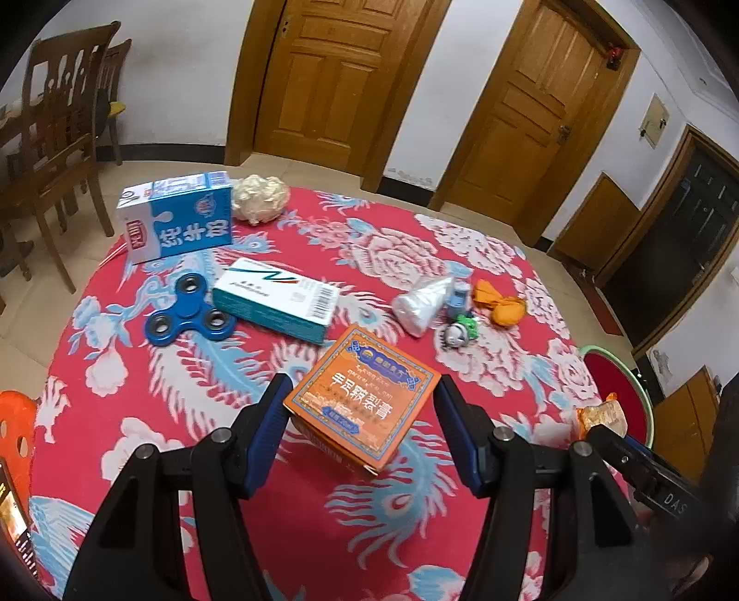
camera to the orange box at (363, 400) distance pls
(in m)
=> 0.101
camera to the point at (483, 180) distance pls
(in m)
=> 1.817
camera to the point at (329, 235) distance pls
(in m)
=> 0.304
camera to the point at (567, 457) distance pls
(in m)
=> 0.061
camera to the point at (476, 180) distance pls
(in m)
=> 1.819
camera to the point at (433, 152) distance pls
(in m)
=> 1.477
